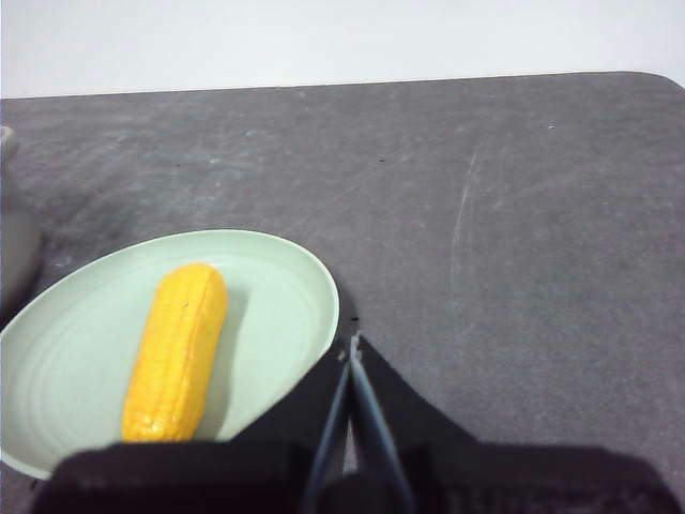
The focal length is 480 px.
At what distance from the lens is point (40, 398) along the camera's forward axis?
10.55 inches

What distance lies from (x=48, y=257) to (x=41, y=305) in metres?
0.109

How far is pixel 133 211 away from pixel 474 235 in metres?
0.313

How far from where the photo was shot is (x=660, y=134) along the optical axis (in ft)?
1.668

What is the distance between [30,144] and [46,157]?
7.5 centimetres

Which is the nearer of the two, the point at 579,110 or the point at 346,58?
the point at 579,110

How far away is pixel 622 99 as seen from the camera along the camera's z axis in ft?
1.980

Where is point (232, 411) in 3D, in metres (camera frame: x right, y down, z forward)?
(-0.063, 0.083, 0.256)

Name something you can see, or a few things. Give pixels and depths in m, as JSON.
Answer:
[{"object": "corn", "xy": [179, 351], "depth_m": 0.246}, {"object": "plate", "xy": [290, 299], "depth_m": 0.321}]

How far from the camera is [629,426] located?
9.26 inches

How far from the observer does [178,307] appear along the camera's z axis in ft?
0.891

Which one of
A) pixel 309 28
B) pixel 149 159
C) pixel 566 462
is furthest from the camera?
pixel 309 28

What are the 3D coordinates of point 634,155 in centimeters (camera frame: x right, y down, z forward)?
(27.5, -9.7, 47.2)

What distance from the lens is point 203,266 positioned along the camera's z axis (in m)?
0.306

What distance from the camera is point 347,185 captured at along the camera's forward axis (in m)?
0.468

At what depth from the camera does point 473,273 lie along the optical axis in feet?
1.117

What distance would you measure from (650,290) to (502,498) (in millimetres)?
313

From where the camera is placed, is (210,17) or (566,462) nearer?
(566,462)
